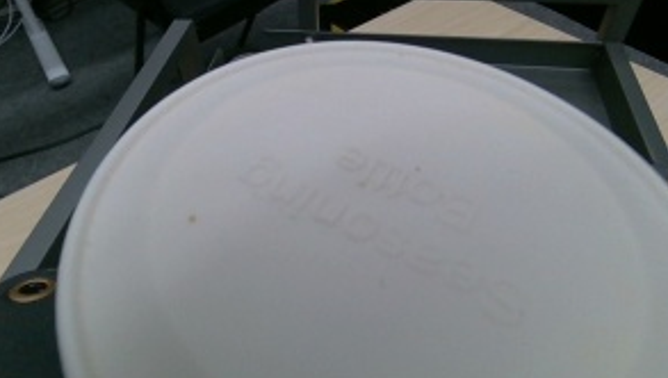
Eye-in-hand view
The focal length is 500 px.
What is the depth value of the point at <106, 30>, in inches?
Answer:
approx. 85.5 inches
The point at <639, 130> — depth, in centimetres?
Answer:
approx. 25.3 centimetres
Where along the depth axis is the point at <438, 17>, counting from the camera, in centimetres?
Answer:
approx. 64.0 centimetres
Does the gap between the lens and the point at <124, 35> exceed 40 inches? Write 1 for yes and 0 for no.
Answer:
1
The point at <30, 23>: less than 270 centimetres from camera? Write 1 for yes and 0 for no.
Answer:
1
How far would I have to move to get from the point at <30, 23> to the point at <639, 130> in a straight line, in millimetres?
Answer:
approx. 2408 millimetres
